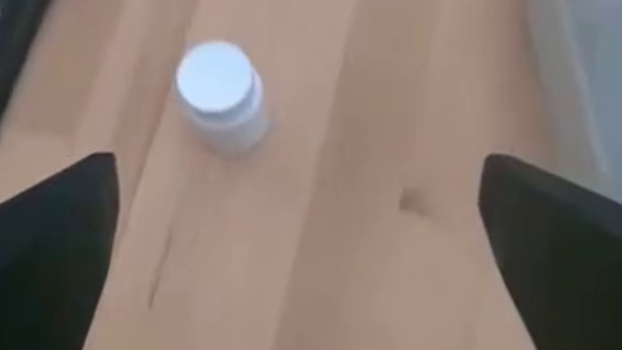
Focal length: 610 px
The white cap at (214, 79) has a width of thirty-six millimetres.
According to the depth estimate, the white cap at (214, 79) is two hundred eighty-five millimetres from the camera.
